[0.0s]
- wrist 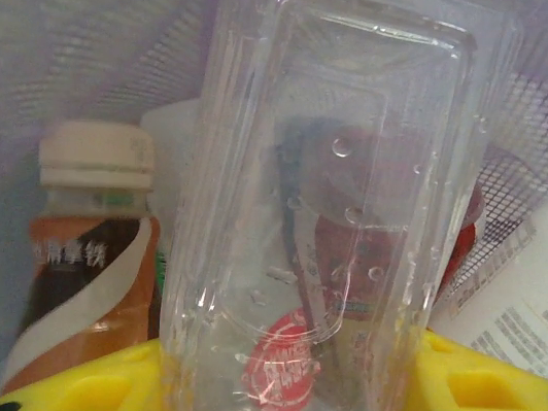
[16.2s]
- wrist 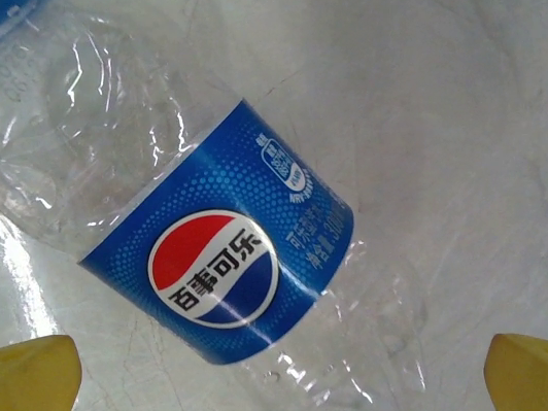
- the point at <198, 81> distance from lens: 12.5 centimeters.
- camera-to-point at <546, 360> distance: 7.4 centimeters.
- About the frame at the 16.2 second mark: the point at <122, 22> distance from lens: 11.5 centimeters.
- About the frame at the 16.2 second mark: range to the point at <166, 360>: 15.2 centimeters.
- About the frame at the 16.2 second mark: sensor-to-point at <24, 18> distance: 10.6 centimeters.
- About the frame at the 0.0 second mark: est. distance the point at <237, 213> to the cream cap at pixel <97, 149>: 4.6 centimeters.
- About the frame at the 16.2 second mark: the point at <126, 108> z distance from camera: 12.0 centimeters.
